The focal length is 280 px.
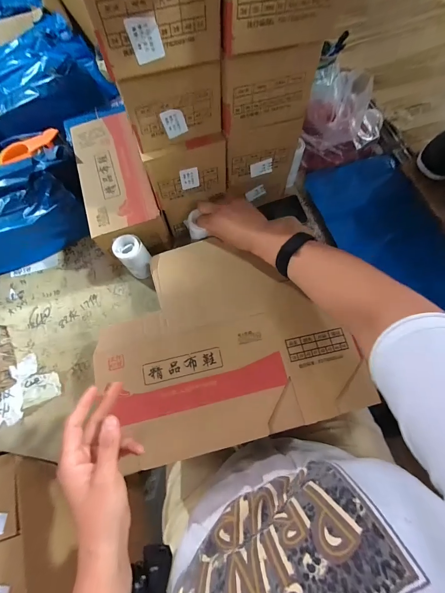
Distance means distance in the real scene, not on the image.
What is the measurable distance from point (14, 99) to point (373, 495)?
104.5 cm

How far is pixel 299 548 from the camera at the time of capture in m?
0.24

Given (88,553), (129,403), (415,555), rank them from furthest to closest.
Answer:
(129,403) > (88,553) > (415,555)

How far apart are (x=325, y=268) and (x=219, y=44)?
28.3 centimetres

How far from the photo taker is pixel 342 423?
54.3 centimetres

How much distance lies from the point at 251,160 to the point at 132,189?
0.23 metres

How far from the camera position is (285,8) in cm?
28.7

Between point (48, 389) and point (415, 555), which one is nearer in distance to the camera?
point (415, 555)

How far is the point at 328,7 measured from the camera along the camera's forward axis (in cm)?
29.6

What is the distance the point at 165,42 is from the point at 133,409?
47.1cm

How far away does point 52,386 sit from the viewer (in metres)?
0.52

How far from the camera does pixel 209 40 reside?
307 mm

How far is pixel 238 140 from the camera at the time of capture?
0.44m

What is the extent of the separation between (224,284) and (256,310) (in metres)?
0.07

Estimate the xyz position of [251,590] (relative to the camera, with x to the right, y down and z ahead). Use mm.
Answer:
(25, 246, 232)

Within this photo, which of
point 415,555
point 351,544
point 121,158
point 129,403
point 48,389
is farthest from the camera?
point 121,158

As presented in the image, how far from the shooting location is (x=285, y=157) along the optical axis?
50.4 cm

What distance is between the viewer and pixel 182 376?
443 mm

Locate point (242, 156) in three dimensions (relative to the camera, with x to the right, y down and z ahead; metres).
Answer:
(0.034, -0.239, 0.472)

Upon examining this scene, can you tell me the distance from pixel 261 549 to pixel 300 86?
551 millimetres

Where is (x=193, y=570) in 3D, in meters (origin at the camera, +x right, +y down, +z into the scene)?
(-0.029, 0.270, 0.274)

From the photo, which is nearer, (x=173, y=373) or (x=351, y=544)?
(x=351, y=544)

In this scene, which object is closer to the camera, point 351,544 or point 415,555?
point 415,555
